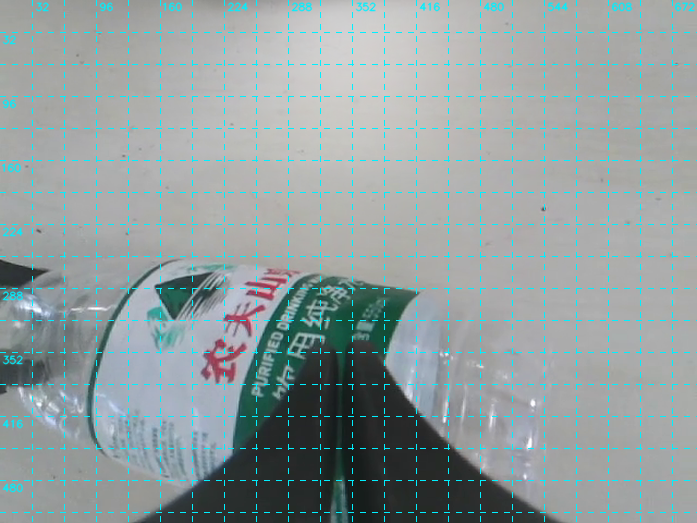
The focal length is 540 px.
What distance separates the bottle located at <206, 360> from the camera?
approx. 5.5 inches
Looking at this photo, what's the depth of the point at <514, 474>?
approx. 6.8 inches
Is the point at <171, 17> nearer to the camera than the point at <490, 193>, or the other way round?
the point at <490, 193>
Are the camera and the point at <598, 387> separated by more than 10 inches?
no
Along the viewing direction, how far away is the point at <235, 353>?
approx. 5.4 inches
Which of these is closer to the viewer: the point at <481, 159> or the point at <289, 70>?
the point at <481, 159>
